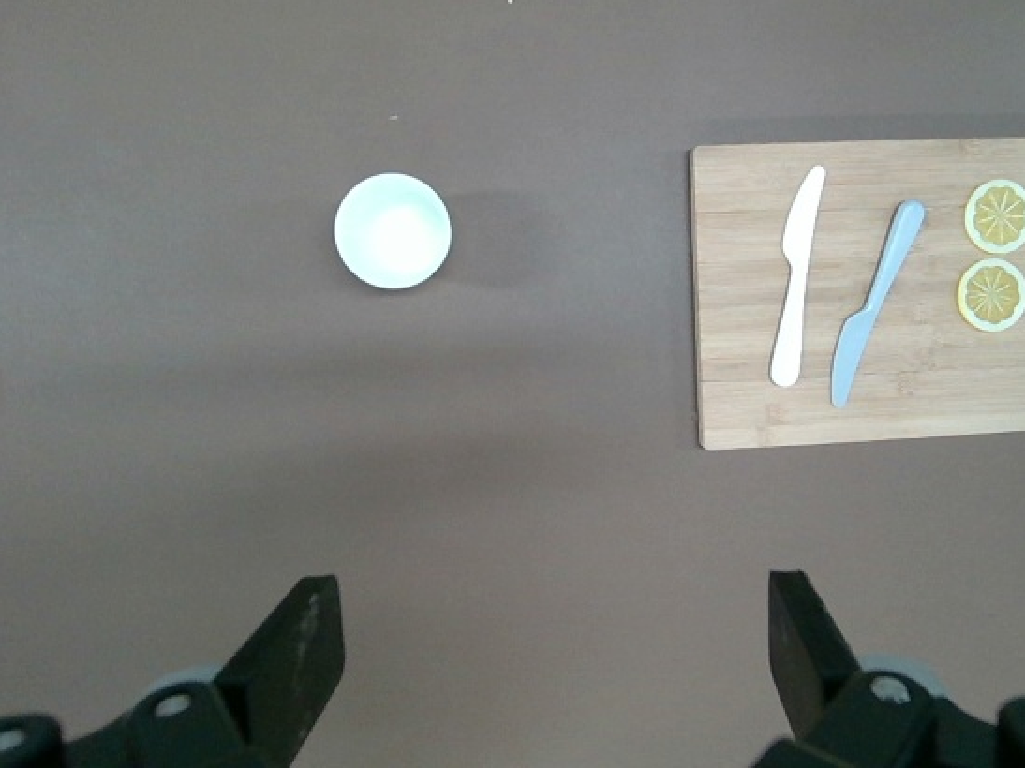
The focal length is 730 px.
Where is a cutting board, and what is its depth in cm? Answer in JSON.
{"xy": [937, 375], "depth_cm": 58.3}
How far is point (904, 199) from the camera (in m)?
0.571
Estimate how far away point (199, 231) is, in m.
0.548
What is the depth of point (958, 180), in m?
0.575
